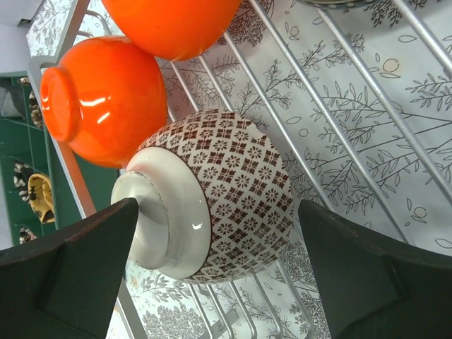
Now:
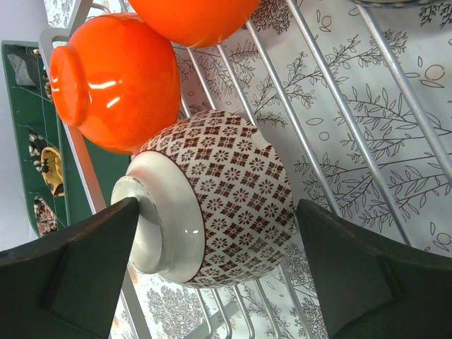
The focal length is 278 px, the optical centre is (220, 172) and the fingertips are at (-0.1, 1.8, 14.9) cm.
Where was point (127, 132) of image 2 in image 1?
[117, 145]
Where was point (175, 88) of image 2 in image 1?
[162, 102]
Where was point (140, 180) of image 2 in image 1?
[142, 173]
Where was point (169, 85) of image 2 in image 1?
[156, 99]
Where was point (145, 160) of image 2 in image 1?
[146, 156]
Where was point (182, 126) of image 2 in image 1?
[179, 123]
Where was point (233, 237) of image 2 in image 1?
[238, 222]
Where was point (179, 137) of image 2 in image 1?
[177, 131]
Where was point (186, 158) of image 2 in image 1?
[186, 149]
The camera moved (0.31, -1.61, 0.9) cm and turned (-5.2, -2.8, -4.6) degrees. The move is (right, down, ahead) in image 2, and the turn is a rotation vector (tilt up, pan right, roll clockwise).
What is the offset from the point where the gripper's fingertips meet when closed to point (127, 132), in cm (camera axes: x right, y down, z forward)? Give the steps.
Match in image 1: (117, 145)
Lens distortion: small
With the camera's turn undone = (117, 145) rotated by (5.2, 2.8, 4.6) degrees = (134, 112)
Parallax in y = 112 - 132 = -20 px
Pixels from centre = 112 - 172 = -60 px
Depth = (focal length · move down - pixels from centre · move ahead) / parallax = (278 · (-1.61) - (-60) · 0.9) / (-20) = (-447.58 - (-54)) / (-20) = -393.58 / (-20) = 19.7 cm
Right of the camera = (x - centre x) · depth / focal length = (127 - 220) · 19.7 / 278 = -6.6 cm
Down from the camera = (y - centre y) · depth / focal length = (132 - 172) · 19.7 / 278 = -2.8 cm
From the fingertips = (right, down, depth) - fingertips = (-6.6, -2.8, 19.7) - (-0.1, 1.8, 14.9) = (-6.5, -4.6, 4.8) cm
Would closing now pinch that exact spot? no
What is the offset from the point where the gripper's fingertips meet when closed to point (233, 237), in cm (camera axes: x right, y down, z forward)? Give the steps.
Match in image 1: (238, 222)
Lens distortion: small
With the camera's turn undone = (238, 222) rotated by (5.2, 2.8, 4.6) degrees = (248, 198)
Parallax in y = 198 - 237 = -39 px
Pixels from centre = 198 - 172 = 26 px
Depth = (focal length · move down - pixels from centre · move ahead) / parallax = (278 · (-1.61) - 26 · 0.9) / (-39) = (-447.58 - 23.4) / (-39) = -470.98 / (-39) = 12.1 cm
Right of the camera = (x - centre x) · depth / focal length = (233 - 220) · 12.1 / 278 = 0.6 cm
Down from the camera = (y - centre y) · depth / focal length = (237 - 172) · 12.1 / 278 = 2.8 cm
From the fingertips = (right, down, depth) - fingertips = (0.6, 2.8, 12.1) - (-0.1, 1.8, 14.9) = (0.7, 1.0, -2.8) cm
Would closing now pinch that exact spot? maybe
